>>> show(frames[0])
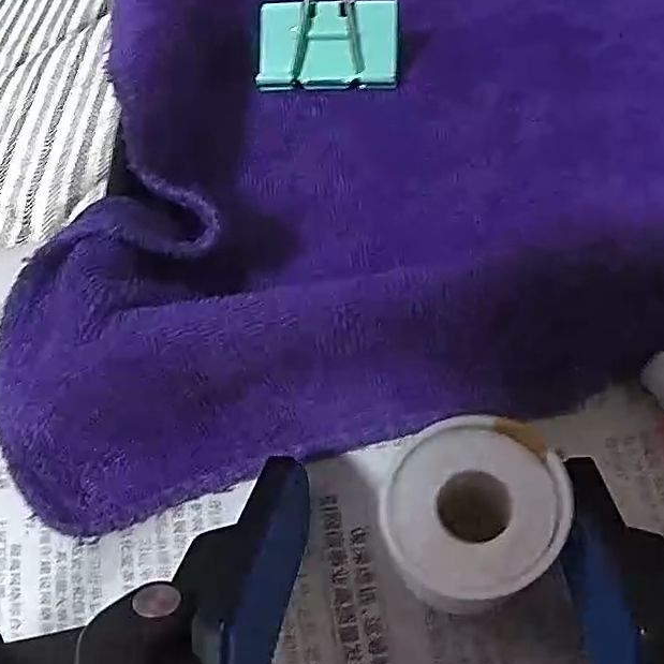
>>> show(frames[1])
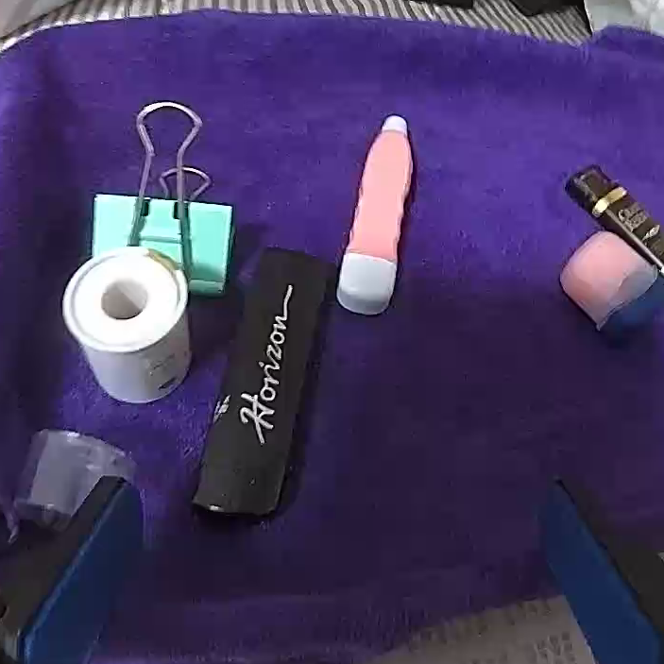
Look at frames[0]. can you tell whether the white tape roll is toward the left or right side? right
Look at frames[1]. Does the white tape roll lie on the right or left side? left
